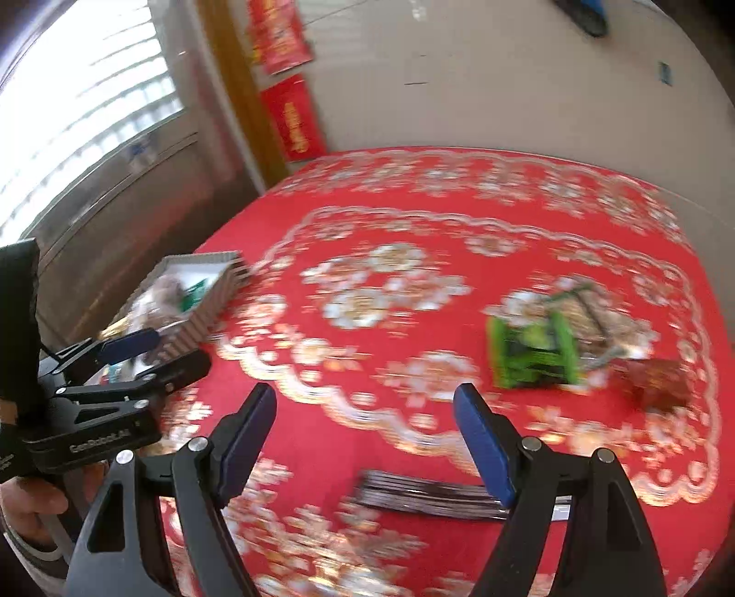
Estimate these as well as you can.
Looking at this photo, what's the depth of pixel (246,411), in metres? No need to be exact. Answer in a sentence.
The distance from the camera to pixel (246,411) is 0.09m.
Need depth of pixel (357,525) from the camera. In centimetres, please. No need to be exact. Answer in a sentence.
In this image, the depth of pixel (357,525) is roughly 14cm.
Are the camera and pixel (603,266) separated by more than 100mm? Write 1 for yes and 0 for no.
1
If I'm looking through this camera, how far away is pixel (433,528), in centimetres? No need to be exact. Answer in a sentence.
From the viewpoint of this photo, pixel (433,528) is 13cm away.
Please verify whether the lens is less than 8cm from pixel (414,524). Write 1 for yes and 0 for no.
0
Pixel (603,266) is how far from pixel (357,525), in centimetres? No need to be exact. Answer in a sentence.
The real-world distance between pixel (357,525) and pixel (603,266) is approximately 33cm.
